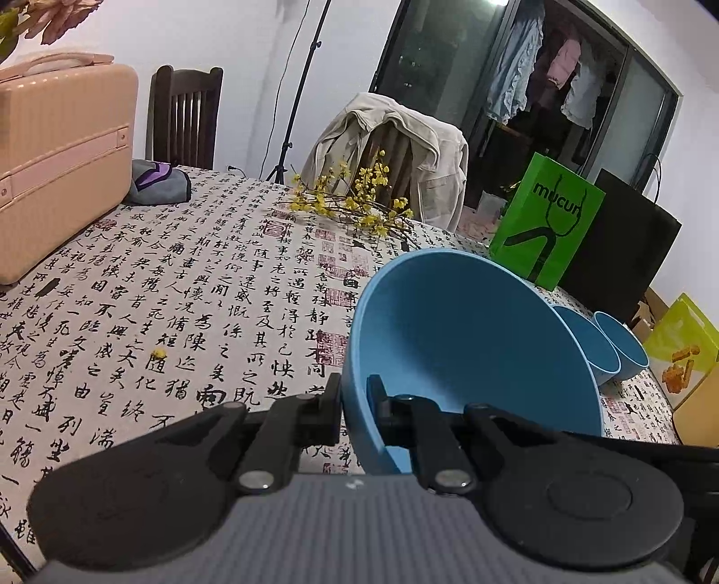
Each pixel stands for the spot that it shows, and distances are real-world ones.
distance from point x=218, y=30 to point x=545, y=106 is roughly 319.4 cm
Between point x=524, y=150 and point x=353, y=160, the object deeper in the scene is point x=524, y=150.
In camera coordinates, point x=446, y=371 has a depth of 20.5 cm.
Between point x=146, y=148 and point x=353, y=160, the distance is 77.3 cm.
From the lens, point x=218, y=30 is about 79.6 cm away.
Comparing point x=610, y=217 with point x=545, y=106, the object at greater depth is point x=545, y=106.
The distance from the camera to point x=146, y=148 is 71.1 cm.
